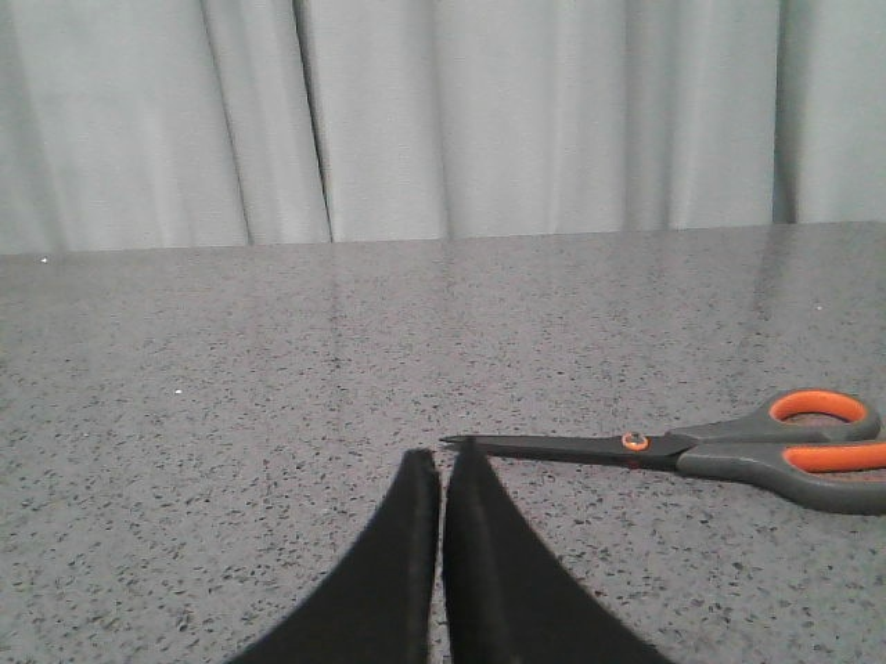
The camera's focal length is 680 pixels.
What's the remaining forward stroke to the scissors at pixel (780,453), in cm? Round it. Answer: Looks like 13 centimeters.
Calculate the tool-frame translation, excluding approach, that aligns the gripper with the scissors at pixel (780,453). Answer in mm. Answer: Shift 134 millimeters to the right and 78 millimeters down.
